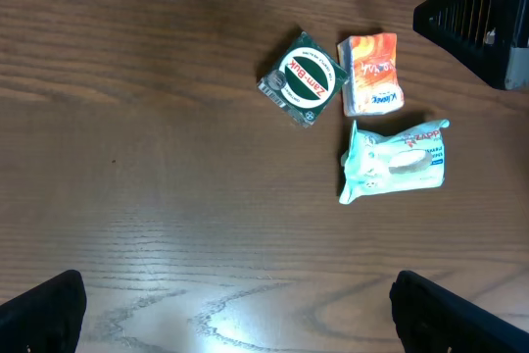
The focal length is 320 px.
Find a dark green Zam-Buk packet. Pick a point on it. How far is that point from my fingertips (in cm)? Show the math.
Where the fingertips would meet: pixel (232, 289), depth ≈ 9.5 cm
Dark green Zam-Buk packet: pixel (306, 78), depth ≈ 29.7 cm
Ahead = object depth − fingertip depth = 29.7 − 9.5 = 20.2 cm
Right of the fingertips ≈ 6.7 cm
Down from the fingertips ≈ -12.5 cm
Total distance = √(ahead² + right² + down²) = √(20.2² + 6.7² + (-12.5)²) = 24.7 cm
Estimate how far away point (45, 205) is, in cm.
29.1
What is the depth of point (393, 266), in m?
0.350
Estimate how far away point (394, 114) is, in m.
0.338
